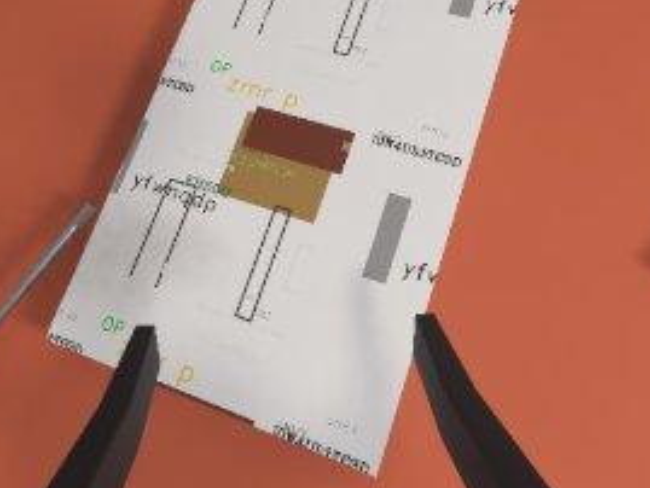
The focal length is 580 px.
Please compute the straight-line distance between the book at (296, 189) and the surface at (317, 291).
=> ~3.9 cm
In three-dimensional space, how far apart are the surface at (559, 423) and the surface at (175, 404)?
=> ~13.4 cm
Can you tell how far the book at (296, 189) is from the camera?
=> ~21.8 cm
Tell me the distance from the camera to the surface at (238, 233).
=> ~21.7 cm
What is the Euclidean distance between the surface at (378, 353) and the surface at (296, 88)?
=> ~10.5 cm
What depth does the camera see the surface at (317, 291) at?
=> ~21.0 cm
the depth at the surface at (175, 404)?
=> ~21.9 cm
